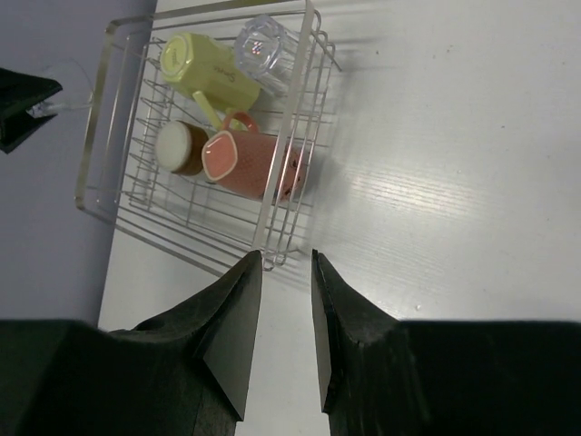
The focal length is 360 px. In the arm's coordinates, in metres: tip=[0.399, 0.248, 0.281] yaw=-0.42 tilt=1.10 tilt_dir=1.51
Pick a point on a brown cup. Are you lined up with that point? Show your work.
Brown cup: at (180, 141)
Going straight down, the gripper lands at: (443, 257)
Gap right in the image ≈ -0.273 m
Gap up in the image ≈ 0.141 m
Image right, in the arm's axes = (cos(yaw), sin(yaw)) = (cos(-0.42), sin(-0.42)) = (0.913, -0.408)
Image up, in the arm's axes = (-sin(yaw), cos(yaw)) = (0.408, 0.913)
Move = gap right × image right + gap up × image up = -0.273 × (0.913, -0.408) + 0.141 × (0.408, 0.913) = (-0.192, 0.240) m
New position = tip + move = (0.399, 0.248) + (-0.192, 0.240) = (0.207, 0.488) m
Distance to move = √((-0.192)² + 0.240²) = 0.307 m
Lined up (within 0.02 m)? 0.307 ≥ 0.02, so no
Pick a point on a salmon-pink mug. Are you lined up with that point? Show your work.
Salmon-pink mug: at (237, 156)
Going straight down, the gripper lands at: (443, 257)
Gap right in the image ≈ -0.164 m
Gap up in the image ≈ 0.102 m
Image right, in the arm's axes = (cos(yaw), sin(yaw)) = (cos(-0.42), sin(-0.42)) = (0.913, -0.408)
Image up, in the arm's axes = (-sin(yaw), cos(yaw)) = (0.408, 0.913)
Move = gap right × image right + gap up × image up = -0.164 × (0.913, -0.408) + 0.102 × (0.408, 0.913) = (-0.108, 0.160) m
New position = tip + move = (0.399, 0.248) + (-0.108, 0.160) = (0.291, 0.408) m
Distance to move = √((-0.108)² + 0.160²) = 0.193 m
Lined up (within 0.02 m)? 0.193 ≥ 0.02, so no
